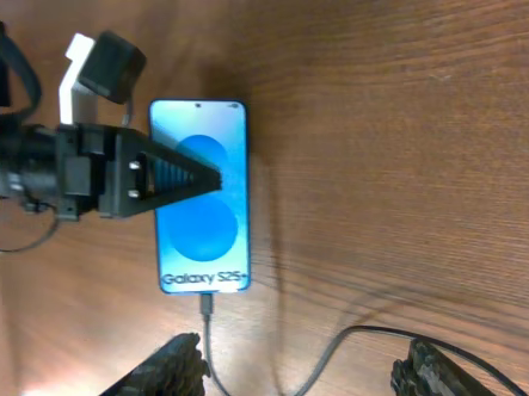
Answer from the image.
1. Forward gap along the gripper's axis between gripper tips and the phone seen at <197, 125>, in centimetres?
23.1 centimetres ahead.
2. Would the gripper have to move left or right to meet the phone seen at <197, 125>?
Going by the photo, left.
